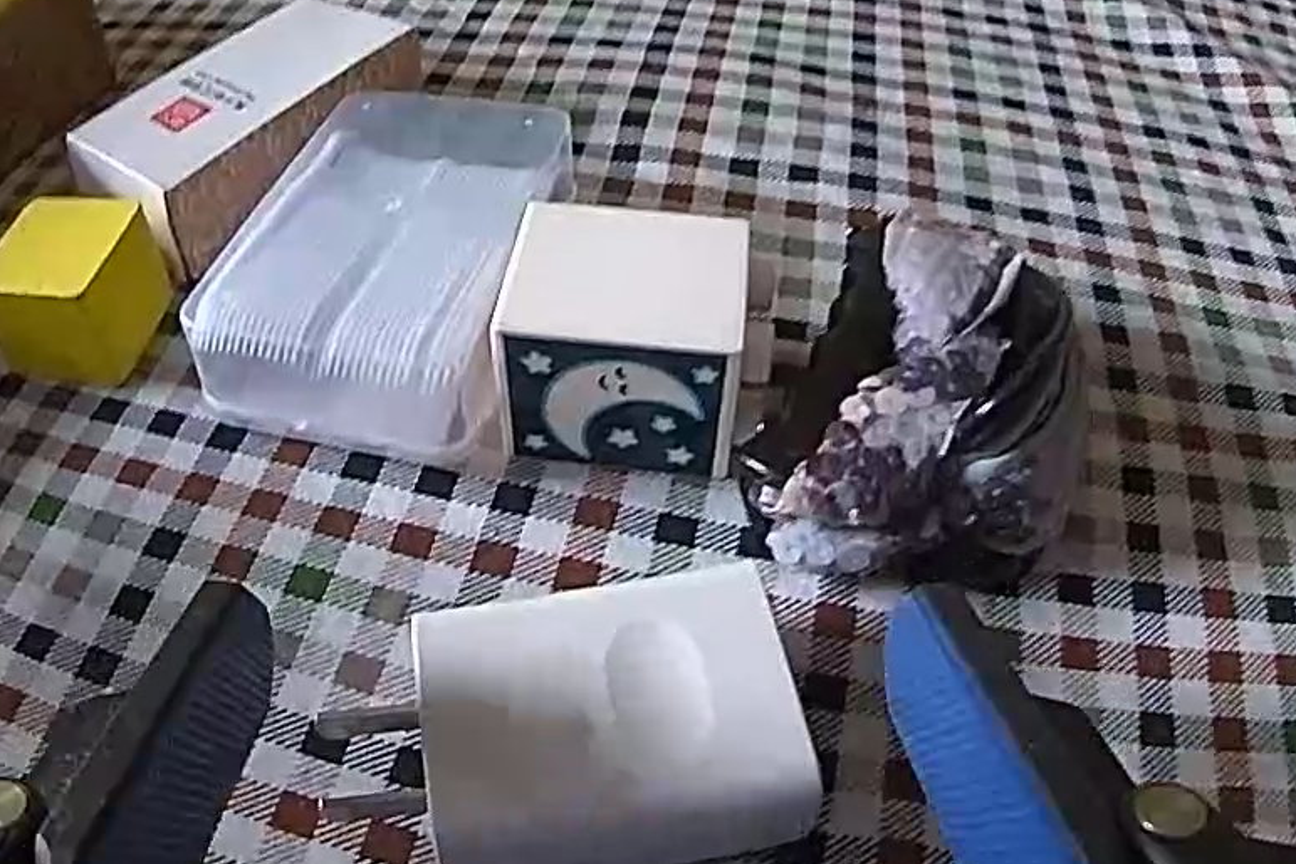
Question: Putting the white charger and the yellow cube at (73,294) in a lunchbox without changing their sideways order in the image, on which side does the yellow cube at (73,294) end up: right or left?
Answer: left

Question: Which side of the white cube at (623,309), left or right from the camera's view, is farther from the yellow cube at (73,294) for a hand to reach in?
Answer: right

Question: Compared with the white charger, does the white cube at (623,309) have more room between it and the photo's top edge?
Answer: no

